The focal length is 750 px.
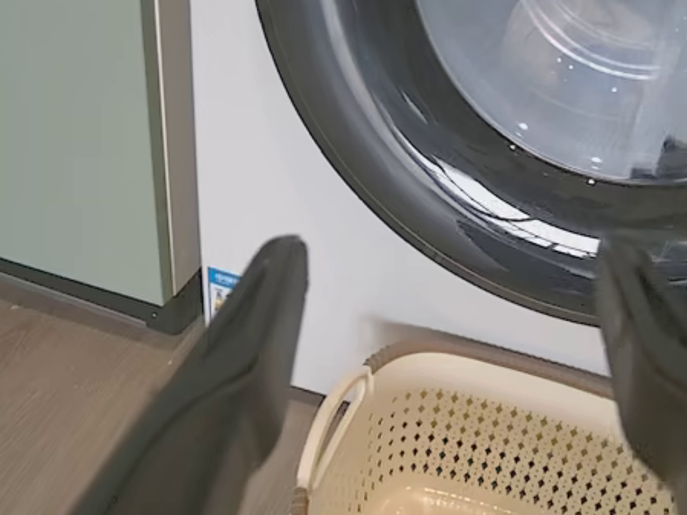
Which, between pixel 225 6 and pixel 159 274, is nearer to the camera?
pixel 225 6

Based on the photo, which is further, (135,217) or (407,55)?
(135,217)

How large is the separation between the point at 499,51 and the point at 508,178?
8.4cm

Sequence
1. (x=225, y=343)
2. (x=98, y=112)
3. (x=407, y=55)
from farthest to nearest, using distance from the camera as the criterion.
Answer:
(x=98, y=112) → (x=407, y=55) → (x=225, y=343)

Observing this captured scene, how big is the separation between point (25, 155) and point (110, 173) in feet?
0.273

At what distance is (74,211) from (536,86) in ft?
1.398

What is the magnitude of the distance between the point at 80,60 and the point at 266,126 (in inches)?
6.14

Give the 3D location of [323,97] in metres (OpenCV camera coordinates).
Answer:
(-0.013, -0.104, 0.486)

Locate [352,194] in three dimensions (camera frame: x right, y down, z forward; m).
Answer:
(0.007, -0.046, 0.566)

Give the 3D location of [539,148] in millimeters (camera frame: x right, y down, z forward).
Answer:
(132, -72, 494)

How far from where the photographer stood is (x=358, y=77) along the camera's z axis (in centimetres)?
47.7

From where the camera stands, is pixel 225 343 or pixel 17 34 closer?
pixel 225 343

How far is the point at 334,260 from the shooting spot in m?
0.616

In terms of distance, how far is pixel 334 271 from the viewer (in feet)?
2.049

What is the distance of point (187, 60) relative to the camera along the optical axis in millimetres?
564

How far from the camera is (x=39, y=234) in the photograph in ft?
2.407

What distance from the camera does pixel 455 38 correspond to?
47.4 centimetres

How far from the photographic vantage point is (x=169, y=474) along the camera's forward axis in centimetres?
7.4

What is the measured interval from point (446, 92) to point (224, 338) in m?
0.426

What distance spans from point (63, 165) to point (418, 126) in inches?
13.13

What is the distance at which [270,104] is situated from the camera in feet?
1.787

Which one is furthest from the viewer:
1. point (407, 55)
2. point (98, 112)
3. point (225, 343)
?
point (98, 112)

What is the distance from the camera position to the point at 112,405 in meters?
0.772
